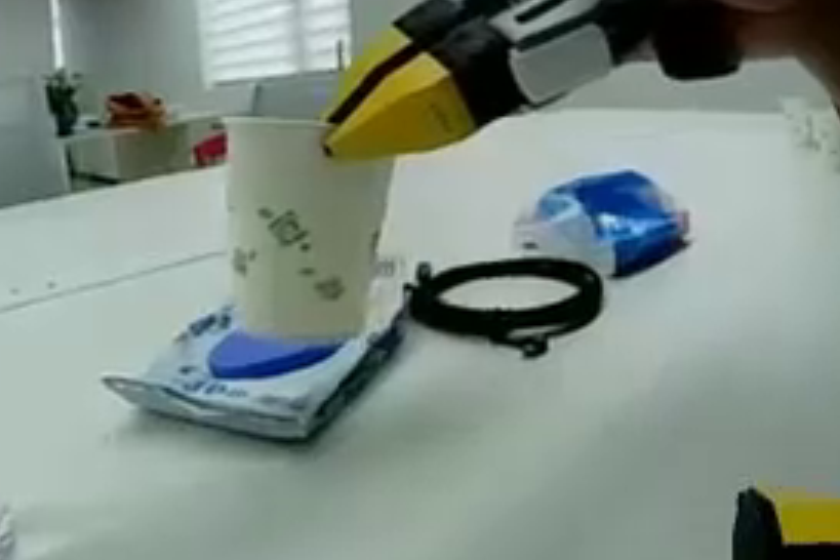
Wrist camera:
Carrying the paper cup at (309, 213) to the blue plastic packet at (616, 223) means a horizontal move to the right in the frame.
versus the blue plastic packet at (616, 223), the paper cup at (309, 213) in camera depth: closer
